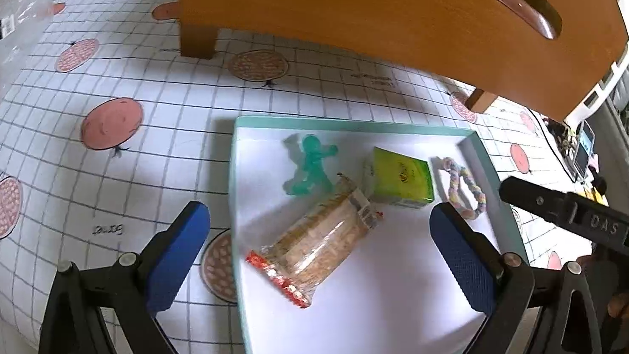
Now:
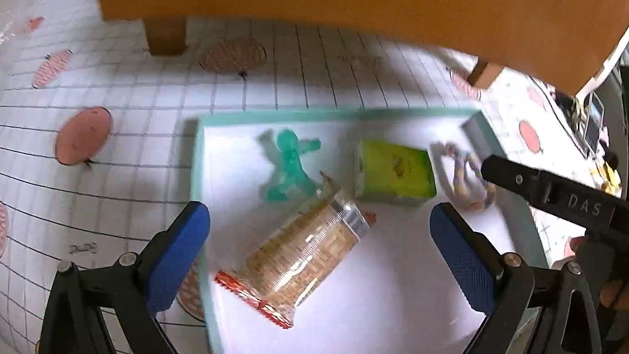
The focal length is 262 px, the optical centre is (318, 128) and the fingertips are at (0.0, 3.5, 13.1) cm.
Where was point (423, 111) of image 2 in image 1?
[425, 129]
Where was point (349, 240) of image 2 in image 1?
[362, 231]
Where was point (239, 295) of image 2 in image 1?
[267, 274]
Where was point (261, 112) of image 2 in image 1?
[286, 118]
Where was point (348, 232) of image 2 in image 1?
[362, 224]
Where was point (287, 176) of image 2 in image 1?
[309, 175]
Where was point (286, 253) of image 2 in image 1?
[311, 237]
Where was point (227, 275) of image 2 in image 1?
[257, 255]
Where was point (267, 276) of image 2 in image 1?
[294, 256]
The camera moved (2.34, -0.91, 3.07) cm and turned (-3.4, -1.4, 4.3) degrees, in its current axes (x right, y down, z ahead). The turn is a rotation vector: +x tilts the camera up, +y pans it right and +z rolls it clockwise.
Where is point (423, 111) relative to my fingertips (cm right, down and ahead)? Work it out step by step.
Match in image 1: (425, 129)
Lens distortion: small
Without the rotation = (425, 129) rotated by (3.4, 1.4, -4.3) degrees = (432, 105)
Parallax in x = 432 - 423 = 9 px, too small to triangulate
Depth ≈ 24.8 cm
Right of the camera ≈ 10.6 cm
Down from the camera ≈ -1.7 cm
From the fingertips = (right, down, depth) - fingertips = (10.6, -1.7, 24.8) - (0.0, 3.5, 13.1) = (10.6, -5.2, 11.7) cm
Is that point where the fingertips would close? no
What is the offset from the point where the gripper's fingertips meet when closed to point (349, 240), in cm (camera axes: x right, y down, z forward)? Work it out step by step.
Match in image 1: (362, 231)
Lens distortion: small
Without the rotation = (362, 231) rotated by (3.4, 1.4, -4.3) degrees = (375, 210)
Parallax in y = 210 - 240 = -30 px
Pixels from centre = 210 - 128 = 82 px
Depth = (focal length · move down - pixels from centre · move ahead) / parallax = (262 · (-0.91) - 82 · 3.07) / (-30) = (-238.42 - 251.74) / (-30) = -490.16 / (-30) = 16.3 cm
Right of the camera ≈ 2.0 cm
Down from the camera ≈ 7.5 cm
From the fingertips = (right, down, depth) - fingertips = (2.0, 7.5, 16.3) - (0.0, 3.5, 13.1) = (2.0, 4.0, 3.2) cm
Is that point where the fingertips would close? no
